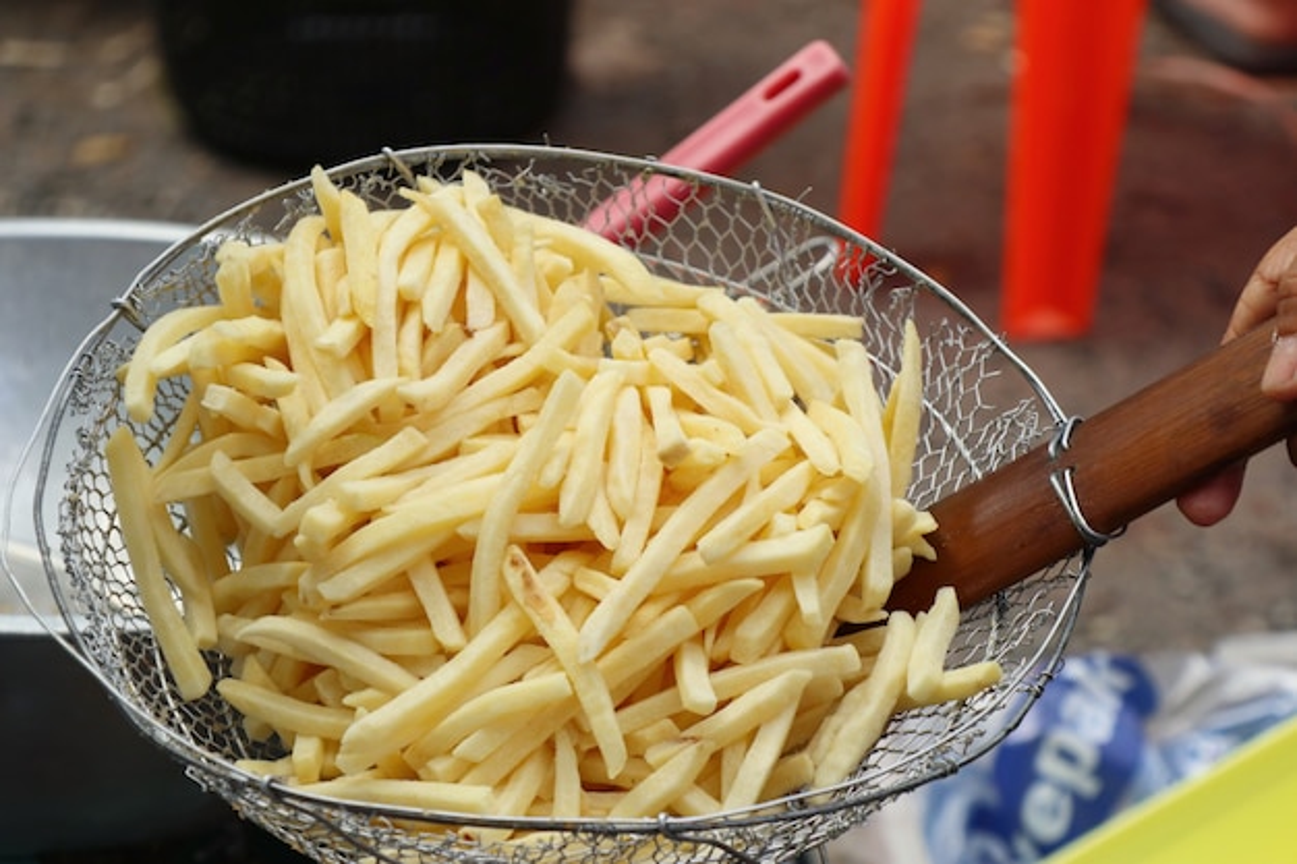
the pile of french fries located at (529, 519) end-to-end length (centimetres): 26.1
the single french fry located at (152, 564) long side (centimetres): 8.1
the single french fry located at (152, 564) width (real) (centimetres): 0.8
the red plastic object located at (728, 139) aperture needed (centimetres): 1.9
